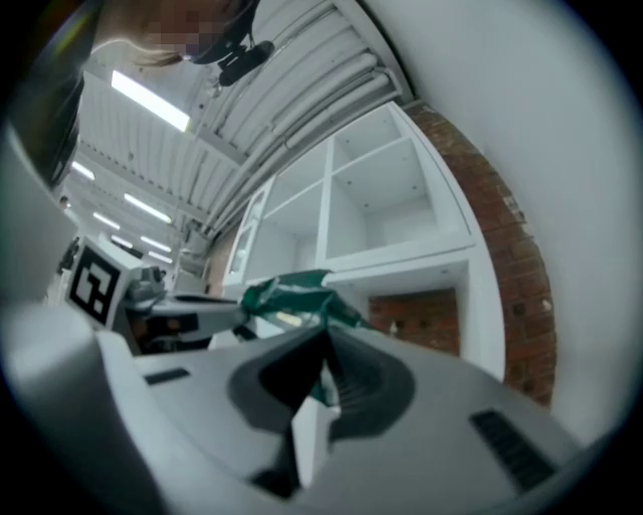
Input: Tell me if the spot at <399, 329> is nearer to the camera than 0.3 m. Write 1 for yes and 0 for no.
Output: 0
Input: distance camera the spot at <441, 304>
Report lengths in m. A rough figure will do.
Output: 0.39 m
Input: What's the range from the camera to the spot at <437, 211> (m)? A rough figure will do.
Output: 0.35 m
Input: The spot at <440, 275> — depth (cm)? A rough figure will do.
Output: 24 cm
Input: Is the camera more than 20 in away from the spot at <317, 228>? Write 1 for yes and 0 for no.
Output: 1
